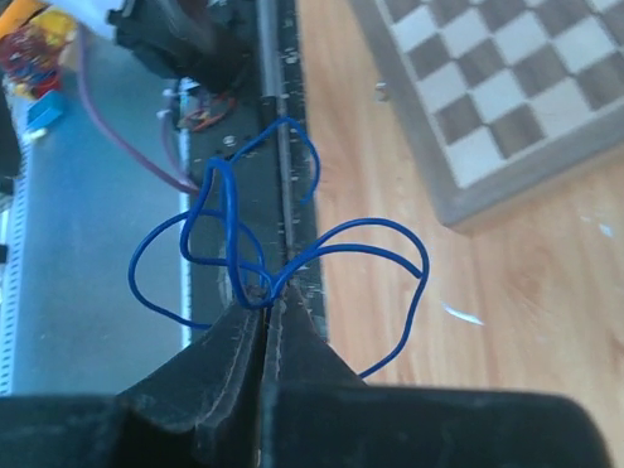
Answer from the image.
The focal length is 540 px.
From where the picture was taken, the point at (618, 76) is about 13.3 inches away.
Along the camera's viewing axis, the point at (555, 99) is 14.0 inches out.
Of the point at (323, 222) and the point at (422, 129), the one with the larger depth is the point at (323, 222).
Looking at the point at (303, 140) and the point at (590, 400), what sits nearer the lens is the point at (590, 400).
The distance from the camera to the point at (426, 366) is 15.4 inches.
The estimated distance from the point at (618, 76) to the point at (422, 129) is 5.0 inches.
